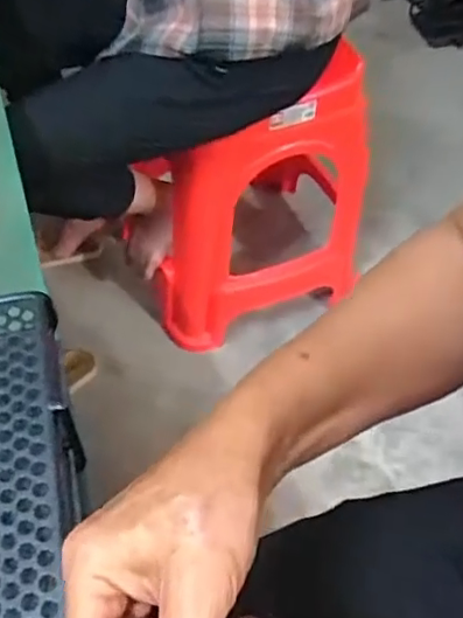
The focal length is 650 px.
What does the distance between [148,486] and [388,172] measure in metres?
1.606

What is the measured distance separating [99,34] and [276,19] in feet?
1.187

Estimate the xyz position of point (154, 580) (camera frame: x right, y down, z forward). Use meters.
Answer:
(-0.031, 0.105, 0.257)

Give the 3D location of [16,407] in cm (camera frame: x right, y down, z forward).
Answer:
(-12.3, 5.6, 36.2)

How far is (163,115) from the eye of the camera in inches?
32.27

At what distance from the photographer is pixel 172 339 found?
49.21 inches

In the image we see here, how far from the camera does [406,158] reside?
1.760 m

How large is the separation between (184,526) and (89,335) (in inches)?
38.54

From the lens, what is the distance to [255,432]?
0.280 metres

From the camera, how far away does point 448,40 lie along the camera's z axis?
1.883 meters

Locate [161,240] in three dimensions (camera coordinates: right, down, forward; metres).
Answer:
(-0.127, -0.121, 1.140)

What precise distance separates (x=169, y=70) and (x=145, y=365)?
57.0cm

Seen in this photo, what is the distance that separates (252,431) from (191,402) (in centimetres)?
87.6

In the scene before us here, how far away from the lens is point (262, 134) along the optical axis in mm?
953

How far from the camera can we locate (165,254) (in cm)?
116.0

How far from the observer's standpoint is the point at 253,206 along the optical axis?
148.0cm

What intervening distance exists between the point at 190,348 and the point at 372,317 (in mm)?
898

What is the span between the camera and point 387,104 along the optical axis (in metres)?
1.747
